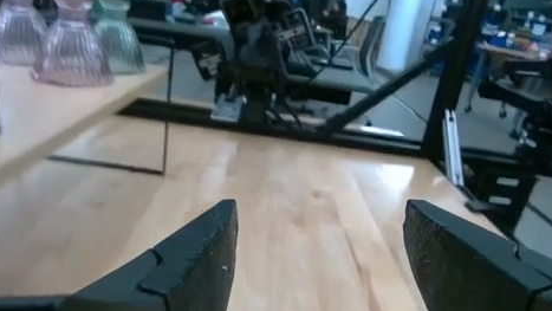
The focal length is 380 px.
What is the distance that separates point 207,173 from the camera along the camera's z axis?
0.554m

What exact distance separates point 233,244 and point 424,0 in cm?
444.1

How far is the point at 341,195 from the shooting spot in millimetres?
553

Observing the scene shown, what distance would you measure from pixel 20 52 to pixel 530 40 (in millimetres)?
4939

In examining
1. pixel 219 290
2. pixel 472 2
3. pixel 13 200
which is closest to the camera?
pixel 219 290

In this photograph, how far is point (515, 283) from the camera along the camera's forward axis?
6.2 centimetres

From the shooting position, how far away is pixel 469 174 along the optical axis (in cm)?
78.7

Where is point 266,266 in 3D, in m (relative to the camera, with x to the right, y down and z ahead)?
(-0.009, 0.110, 0.381)

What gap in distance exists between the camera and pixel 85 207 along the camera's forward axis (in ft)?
1.408

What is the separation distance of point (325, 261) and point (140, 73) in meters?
0.287

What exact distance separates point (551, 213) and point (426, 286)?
9.807ft

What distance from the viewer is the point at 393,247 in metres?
0.445

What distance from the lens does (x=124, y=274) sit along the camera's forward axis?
6.6 centimetres

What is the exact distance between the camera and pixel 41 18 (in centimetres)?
39.1

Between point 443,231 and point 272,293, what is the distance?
28.7cm

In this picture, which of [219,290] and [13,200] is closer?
[219,290]

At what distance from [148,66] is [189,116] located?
10.68 inches

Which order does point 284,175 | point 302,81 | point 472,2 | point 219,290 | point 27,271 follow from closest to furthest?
1. point 219,290
2. point 27,271
3. point 284,175
4. point 472,2
5. point 302,81

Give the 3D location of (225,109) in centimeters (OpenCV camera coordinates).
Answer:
(-10.3, -9.4, 78.0)

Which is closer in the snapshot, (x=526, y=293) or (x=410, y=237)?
(x=526, y=293)

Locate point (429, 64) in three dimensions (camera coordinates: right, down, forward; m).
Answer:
(0.286, -0.169, 0.702)

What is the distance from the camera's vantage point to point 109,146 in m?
0.587

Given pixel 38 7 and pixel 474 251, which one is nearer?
pixel 474 251
